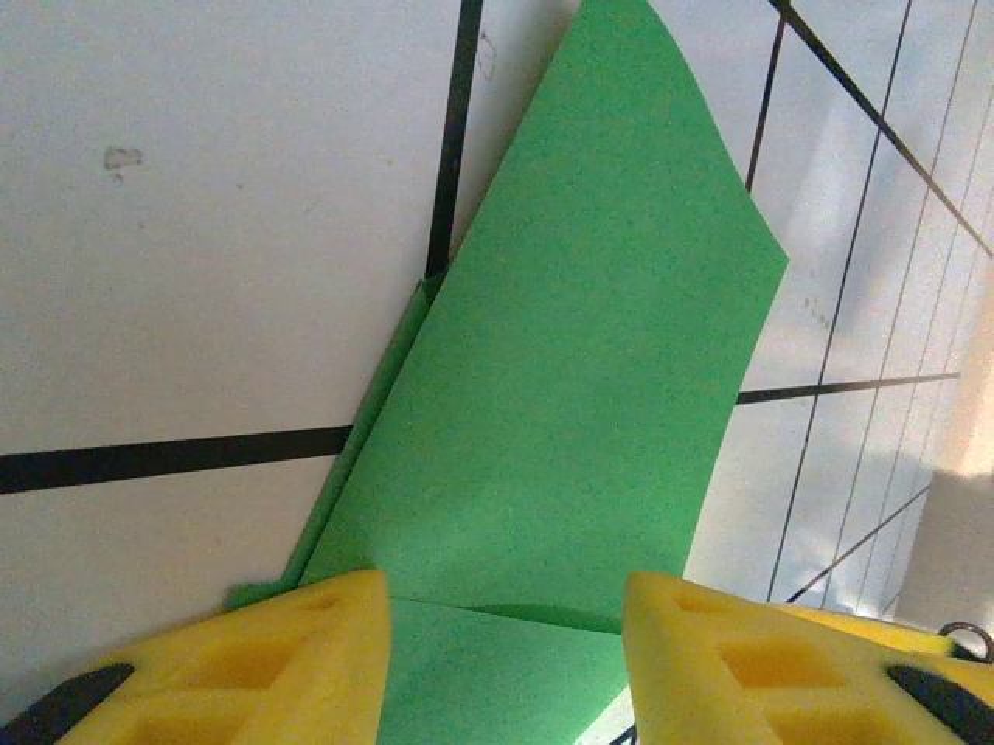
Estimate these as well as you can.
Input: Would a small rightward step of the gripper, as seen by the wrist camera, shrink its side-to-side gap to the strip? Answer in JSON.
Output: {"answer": "no"}
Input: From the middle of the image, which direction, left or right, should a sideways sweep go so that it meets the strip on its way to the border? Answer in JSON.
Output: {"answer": "left"}
